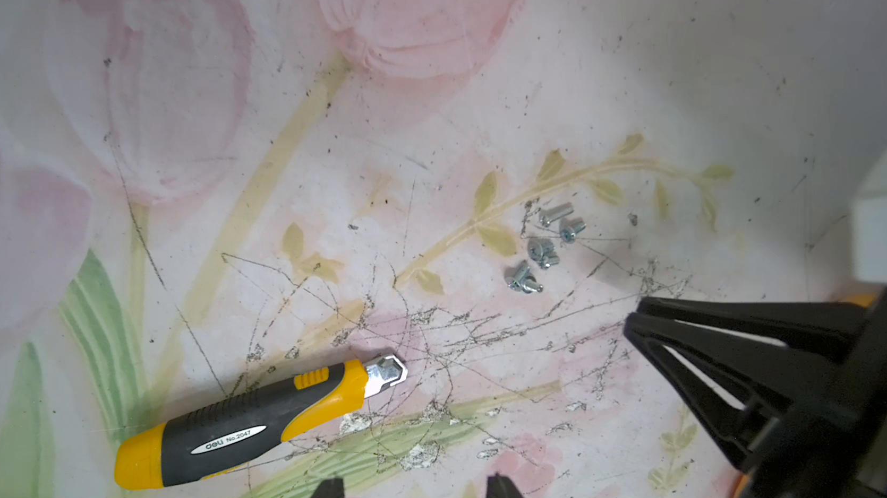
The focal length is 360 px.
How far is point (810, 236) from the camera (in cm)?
27.9
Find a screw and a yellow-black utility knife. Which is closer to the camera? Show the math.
Screw: at (547, 215), depth: about 22.7 cm
Yellow-black utility knife: at (189, 449), depth: about 18.7 cm
Compare the depths: 18.7 < 22.7
Closer: yellow-black utility knife
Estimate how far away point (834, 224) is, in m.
0.281
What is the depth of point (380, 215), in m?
0.205
